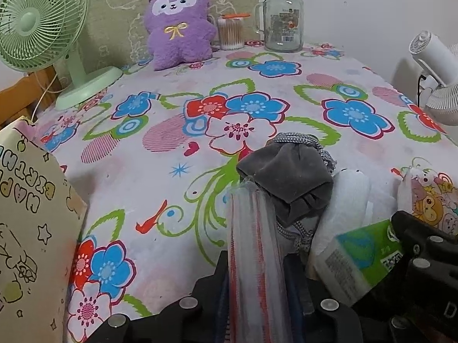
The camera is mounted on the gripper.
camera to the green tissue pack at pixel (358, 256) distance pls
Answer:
About 0.096 m from the camera.
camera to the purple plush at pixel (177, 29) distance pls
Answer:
About 0.340 m from the camera.
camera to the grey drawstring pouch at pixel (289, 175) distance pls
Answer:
About 0.127 m from the camera.
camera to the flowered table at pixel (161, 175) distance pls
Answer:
About 0.184 m from the camera.
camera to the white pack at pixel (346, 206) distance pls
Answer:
About 0.131 m from the camera.
